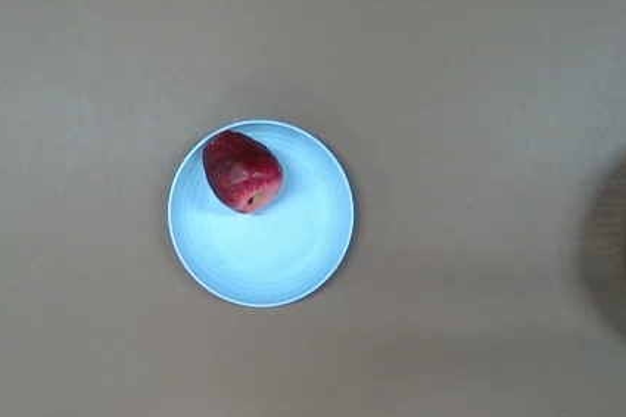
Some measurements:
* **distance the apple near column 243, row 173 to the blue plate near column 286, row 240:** 0.111 metres
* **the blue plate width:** 0.201 metres
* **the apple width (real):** 0.082 metres
